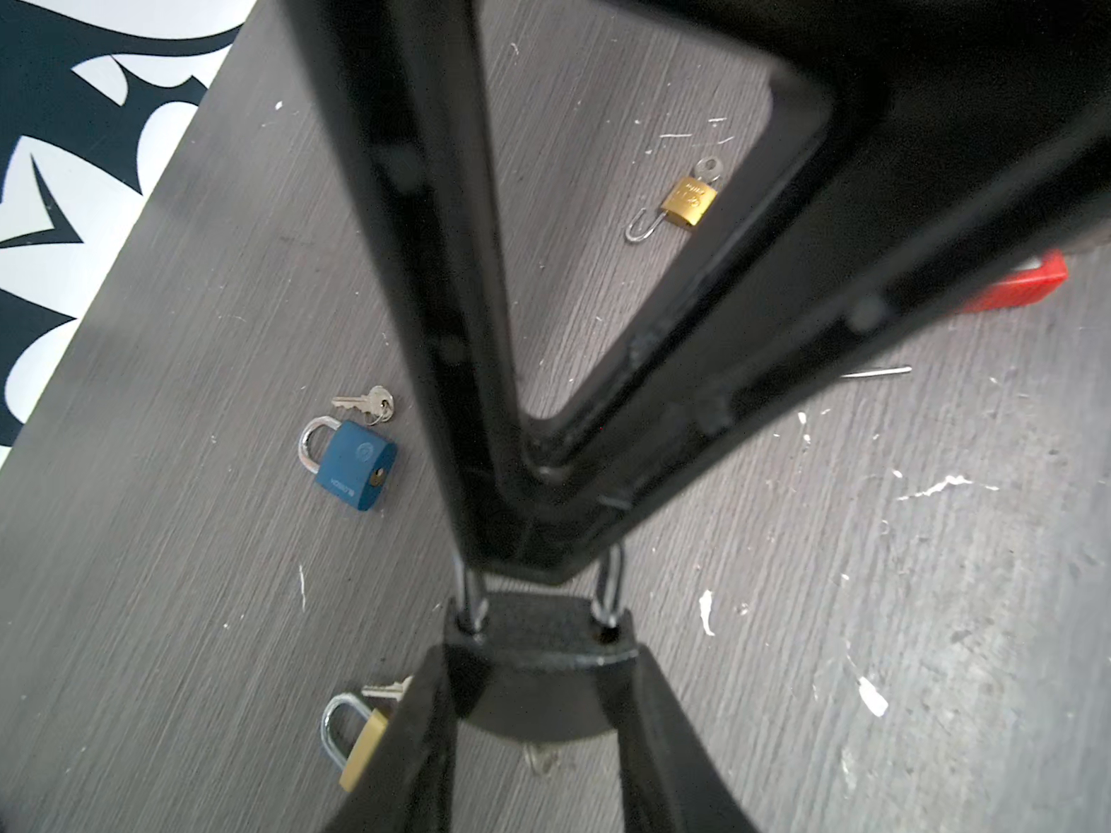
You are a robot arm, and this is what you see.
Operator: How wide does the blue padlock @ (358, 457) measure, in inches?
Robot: Around 1.5 in, I'd say.
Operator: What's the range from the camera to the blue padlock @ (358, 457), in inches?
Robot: Depth: 10.2 in.
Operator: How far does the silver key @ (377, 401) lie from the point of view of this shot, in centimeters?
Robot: The camera is 27.6 cm from the silver key @ (377, 401).
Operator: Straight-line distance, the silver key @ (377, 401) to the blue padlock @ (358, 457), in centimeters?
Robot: Roughly 3.4 cm.
